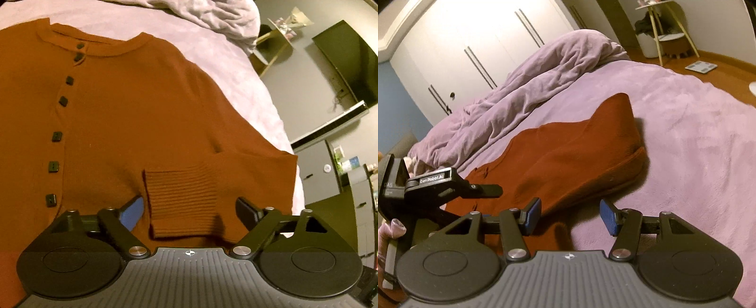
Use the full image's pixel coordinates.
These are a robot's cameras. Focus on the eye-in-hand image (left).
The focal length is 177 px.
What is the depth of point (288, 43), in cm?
136.1
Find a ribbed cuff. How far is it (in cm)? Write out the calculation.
Pixel: (181, 197)
Edges: (181, 170), (185, 237)
Span in pixels = sqrt((185 - 181)^2 + (237 - 170)^2) = 67 px
True span: about 6.2 cm
Depth = focal length * true span / span in pixels = 177 * 6.2 / 67 = 16.4 cm
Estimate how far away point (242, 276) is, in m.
0.046
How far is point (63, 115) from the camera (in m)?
0.127
